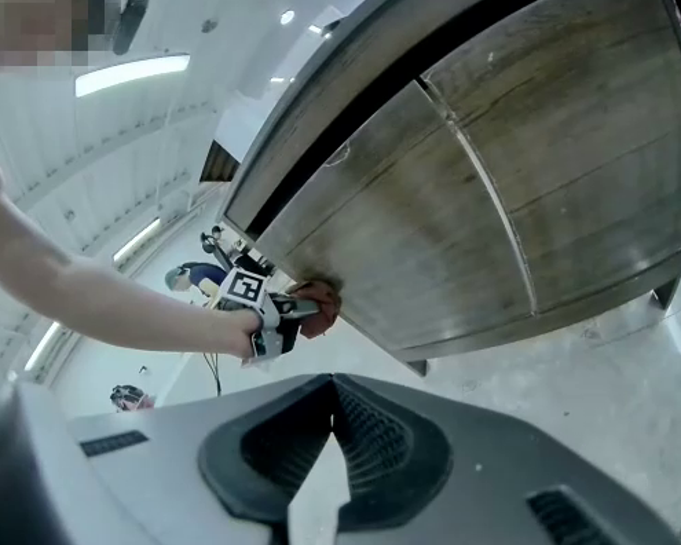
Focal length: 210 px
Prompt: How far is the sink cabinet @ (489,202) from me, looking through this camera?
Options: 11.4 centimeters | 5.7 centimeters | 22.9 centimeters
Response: 22.9 centimeters

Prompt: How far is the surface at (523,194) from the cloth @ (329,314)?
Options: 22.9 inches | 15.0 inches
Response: 15.0 inches

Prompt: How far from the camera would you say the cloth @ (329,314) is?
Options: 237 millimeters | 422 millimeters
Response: 422 millimeters

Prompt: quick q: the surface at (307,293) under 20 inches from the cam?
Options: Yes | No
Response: Yes

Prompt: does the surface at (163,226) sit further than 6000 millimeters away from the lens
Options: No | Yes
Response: No

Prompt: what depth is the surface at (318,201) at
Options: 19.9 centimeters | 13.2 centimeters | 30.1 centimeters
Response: 30.1 centimeters

